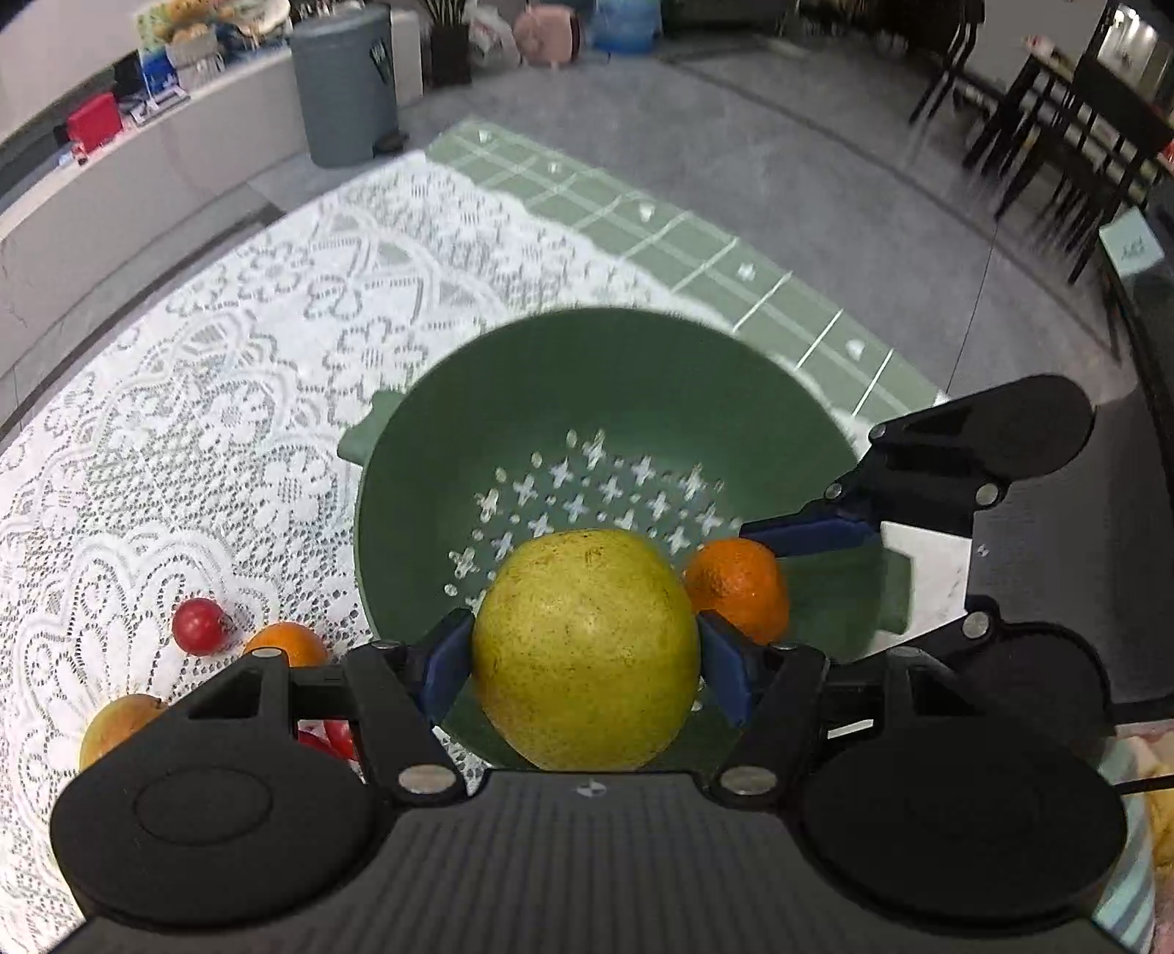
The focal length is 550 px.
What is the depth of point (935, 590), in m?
0.28
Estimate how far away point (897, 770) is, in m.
0.06
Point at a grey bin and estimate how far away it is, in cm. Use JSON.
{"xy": [344, 87], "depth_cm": 92.9}
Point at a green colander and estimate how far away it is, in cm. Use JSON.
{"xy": [646, 422], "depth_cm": 28.3}
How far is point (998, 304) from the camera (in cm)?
115.0
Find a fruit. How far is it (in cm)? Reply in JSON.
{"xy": [585, 634], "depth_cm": 12.3}
